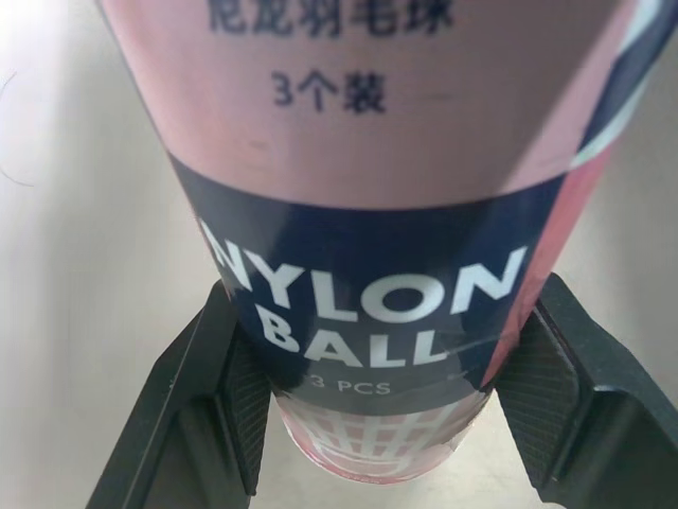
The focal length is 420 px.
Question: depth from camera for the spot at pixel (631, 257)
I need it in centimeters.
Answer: 12.6 cm

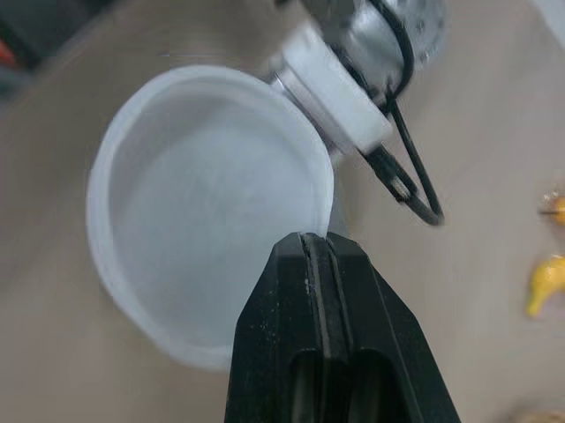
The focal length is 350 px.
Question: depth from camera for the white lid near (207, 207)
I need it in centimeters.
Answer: 10.5 cm

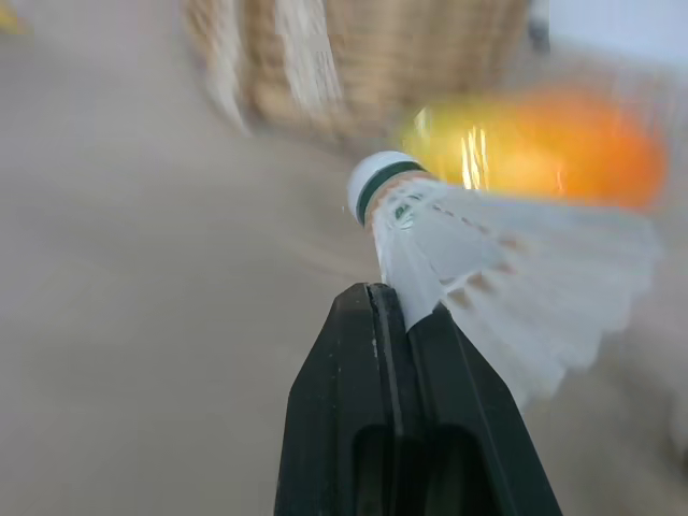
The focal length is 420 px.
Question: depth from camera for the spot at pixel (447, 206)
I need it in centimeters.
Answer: 10.7 cm

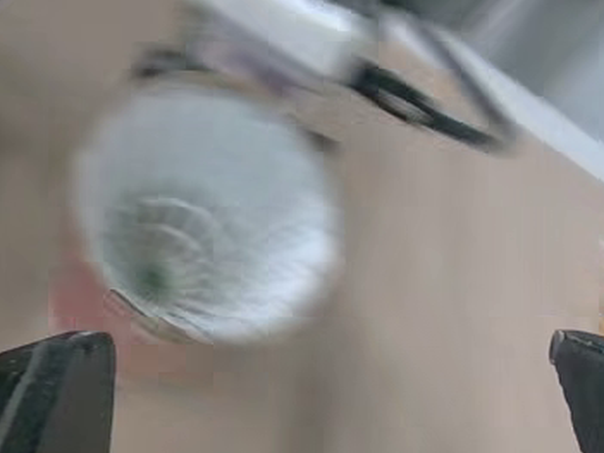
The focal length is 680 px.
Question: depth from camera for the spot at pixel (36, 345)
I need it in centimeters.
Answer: 8.2 cm

